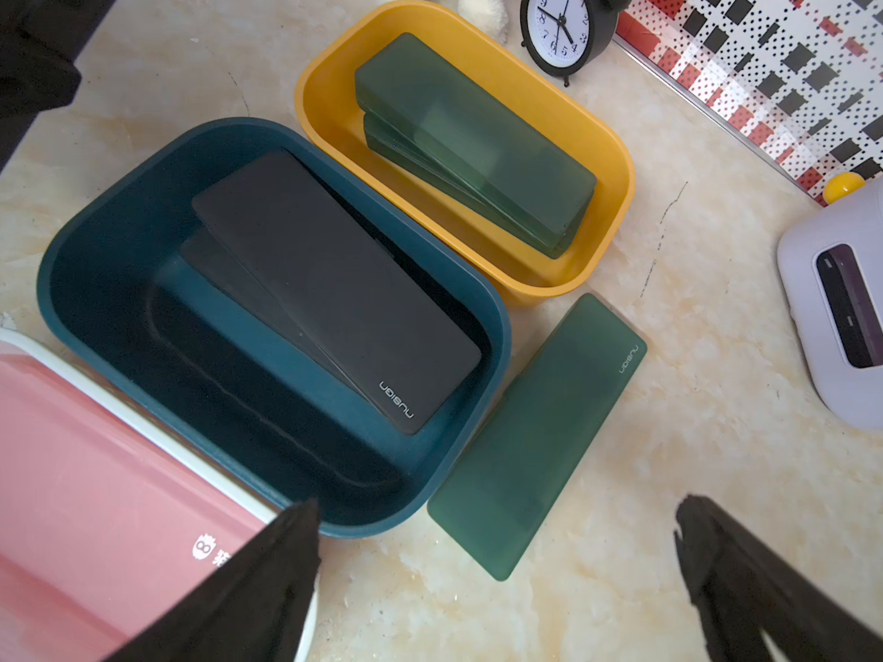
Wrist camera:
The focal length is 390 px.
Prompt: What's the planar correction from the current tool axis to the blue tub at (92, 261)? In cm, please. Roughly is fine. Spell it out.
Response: left twenty-four centimetres, up one centimetre

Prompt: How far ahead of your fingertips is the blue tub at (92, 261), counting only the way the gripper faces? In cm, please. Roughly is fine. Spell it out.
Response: fifteen centimetres

